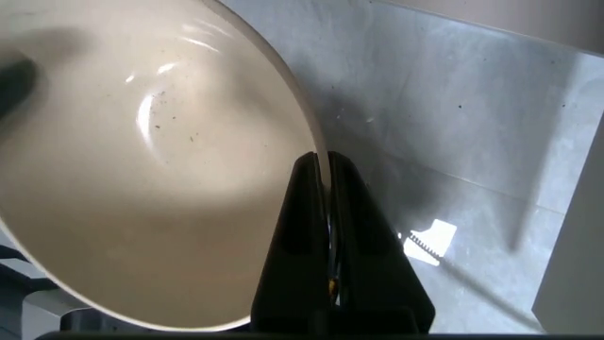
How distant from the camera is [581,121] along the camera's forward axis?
0.526m

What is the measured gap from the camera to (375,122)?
0.626 meters

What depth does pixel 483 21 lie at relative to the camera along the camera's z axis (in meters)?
0.436

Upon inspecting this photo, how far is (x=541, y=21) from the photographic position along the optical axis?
417 mm

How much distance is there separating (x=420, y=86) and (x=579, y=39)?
0.227m

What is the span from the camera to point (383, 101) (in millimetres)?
610

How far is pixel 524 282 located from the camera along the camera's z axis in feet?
2.067

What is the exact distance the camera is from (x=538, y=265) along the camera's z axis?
24.17 inches

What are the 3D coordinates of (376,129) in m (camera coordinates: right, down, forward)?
(0.150, -0.080, 0.631)

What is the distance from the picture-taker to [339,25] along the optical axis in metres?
0.591

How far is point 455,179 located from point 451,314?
324 mm

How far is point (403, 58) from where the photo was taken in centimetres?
57.8

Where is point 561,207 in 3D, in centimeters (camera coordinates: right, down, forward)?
(48.1, 7.2, 57.0)

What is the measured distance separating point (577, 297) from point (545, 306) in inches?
3.06

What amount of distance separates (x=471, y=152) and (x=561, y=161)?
14.7 cm

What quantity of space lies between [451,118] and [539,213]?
24.8cm

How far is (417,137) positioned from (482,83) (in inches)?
5.67

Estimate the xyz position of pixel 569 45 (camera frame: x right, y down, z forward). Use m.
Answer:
(0.364, -0.168, 0.418)
